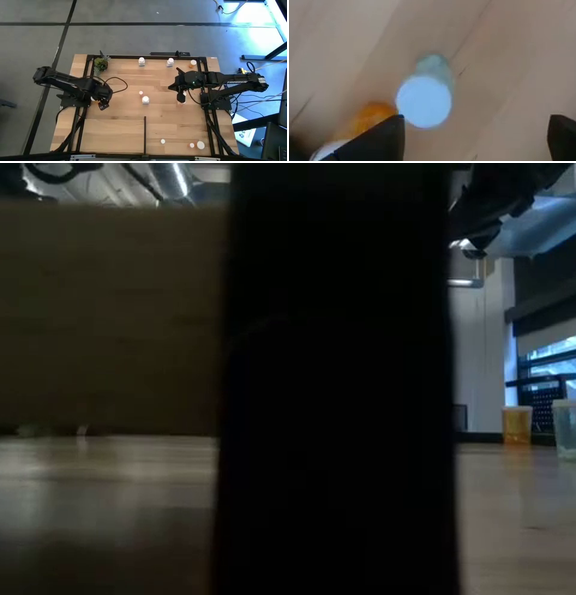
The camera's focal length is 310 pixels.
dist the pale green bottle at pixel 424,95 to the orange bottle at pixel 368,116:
6.7cm
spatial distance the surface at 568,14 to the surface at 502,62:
5.2cm
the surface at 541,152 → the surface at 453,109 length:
7.3cm
